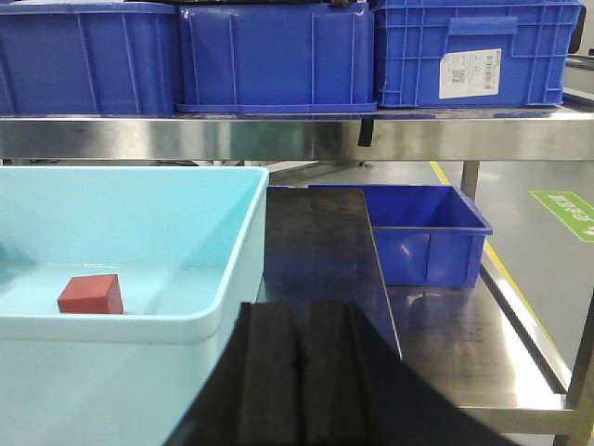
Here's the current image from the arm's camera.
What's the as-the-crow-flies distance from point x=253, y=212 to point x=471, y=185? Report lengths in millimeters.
1225 mm
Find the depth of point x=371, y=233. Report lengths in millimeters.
533 mm
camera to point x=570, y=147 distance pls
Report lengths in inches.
24.4 in
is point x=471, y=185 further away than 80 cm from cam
yes
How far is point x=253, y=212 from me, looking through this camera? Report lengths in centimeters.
33.0 cm
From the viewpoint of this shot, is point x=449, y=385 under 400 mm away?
no
